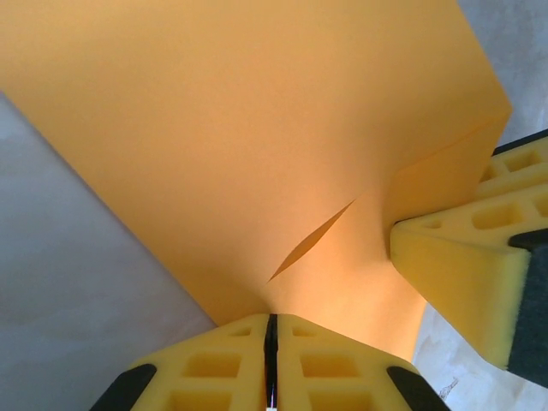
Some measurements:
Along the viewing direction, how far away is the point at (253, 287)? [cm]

It's roughly 9.0 centimeters from the lens.

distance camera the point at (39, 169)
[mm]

Maybe 66 millimeters.

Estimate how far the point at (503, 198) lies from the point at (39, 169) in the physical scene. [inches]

About 4.3 inches, straight-line.

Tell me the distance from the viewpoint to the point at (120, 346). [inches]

Maybe 3.0 inches.

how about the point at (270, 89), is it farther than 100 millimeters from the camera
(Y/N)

N.

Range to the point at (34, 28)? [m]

Roughly 0.063 meters.

